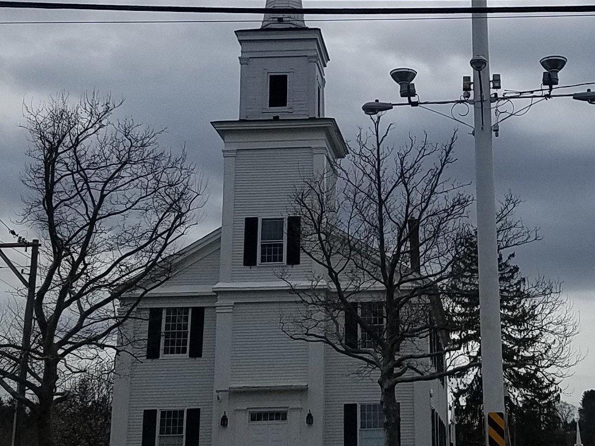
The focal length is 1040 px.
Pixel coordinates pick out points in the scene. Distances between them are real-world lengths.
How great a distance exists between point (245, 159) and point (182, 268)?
4.39 m

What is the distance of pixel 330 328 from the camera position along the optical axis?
34.1m

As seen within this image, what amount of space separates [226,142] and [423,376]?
12.1 metres

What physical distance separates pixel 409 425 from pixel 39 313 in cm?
1216

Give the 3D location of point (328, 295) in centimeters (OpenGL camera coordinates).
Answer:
(101, -233, -3373)

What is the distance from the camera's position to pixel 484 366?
18030mm

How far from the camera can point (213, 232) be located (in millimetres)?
36301

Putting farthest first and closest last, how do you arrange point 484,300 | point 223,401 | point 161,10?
point 223,401 > point 484,300 > point 161,10

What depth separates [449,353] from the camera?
33781 mm

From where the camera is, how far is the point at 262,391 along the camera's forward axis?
33997 millimetres

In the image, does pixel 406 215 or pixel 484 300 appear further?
pixel 406 215

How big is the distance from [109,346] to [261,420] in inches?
242

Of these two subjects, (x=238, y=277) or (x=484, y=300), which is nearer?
(x=484, y=300)

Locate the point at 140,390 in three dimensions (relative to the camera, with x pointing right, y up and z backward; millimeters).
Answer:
(-5210, -5557, -35204)

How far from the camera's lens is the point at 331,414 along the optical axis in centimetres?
3407

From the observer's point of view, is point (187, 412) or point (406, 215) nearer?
point (406, 215)

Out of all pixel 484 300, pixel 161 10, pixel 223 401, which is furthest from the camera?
pixel 223 401

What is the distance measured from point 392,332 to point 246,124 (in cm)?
1068

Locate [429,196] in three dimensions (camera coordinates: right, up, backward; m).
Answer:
(3.65, 0.73, -28.83)

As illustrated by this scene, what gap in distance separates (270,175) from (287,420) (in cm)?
821

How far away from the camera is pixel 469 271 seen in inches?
1149

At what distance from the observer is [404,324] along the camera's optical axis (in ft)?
94.9

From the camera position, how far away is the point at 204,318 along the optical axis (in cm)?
3557
